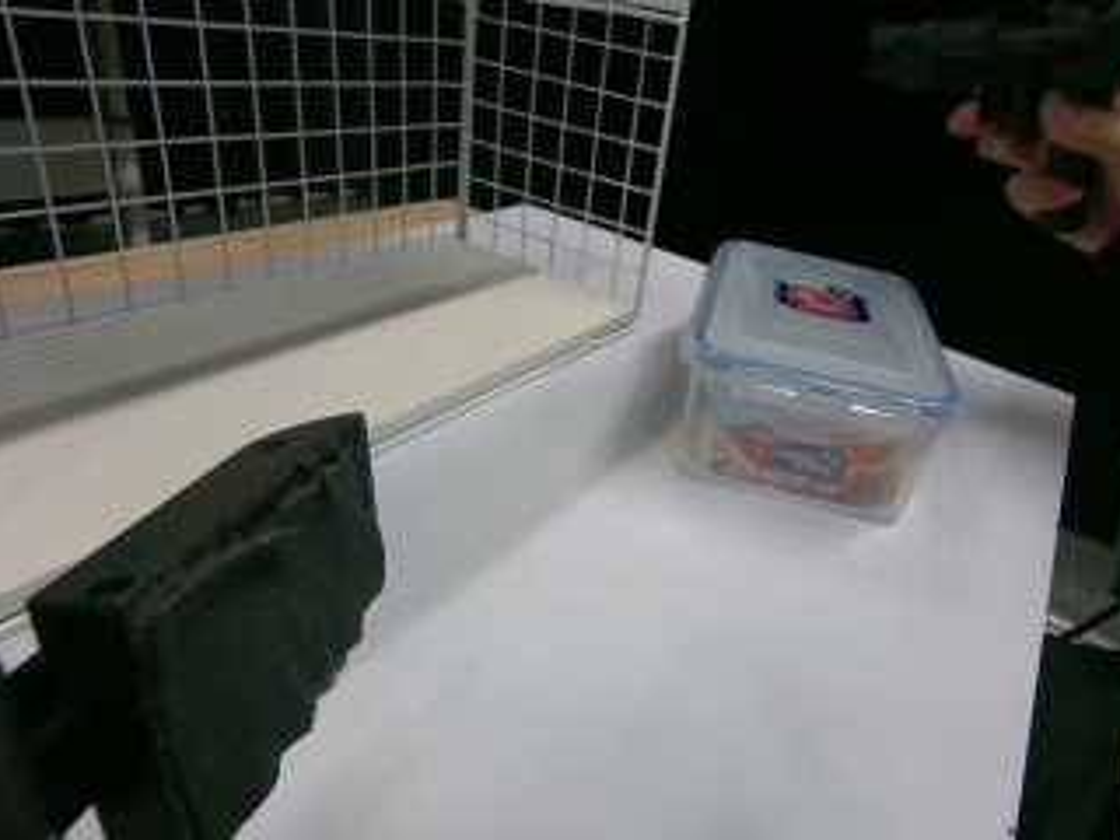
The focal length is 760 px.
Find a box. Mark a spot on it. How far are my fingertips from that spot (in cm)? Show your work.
Where the fingertips would meet: pixel (740, 470), depth ≈ 11.4 cm
Box: pixel (817, 372), depth ≈ 32.6 cm
Forward = object depth − fingertip depth = 32.6 − 11.4 = 21.2 cm
Right of the fingertips ≈ 5.1 cm
Down from the fingertips ≈ -2.8 cm
Total distance = √(forward² + right² + down²) = √(21.2² + 5.1² + (-2.8)²) = 22.0 cm
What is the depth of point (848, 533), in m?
0.346
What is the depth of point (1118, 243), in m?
0.428
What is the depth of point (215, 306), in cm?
39.3
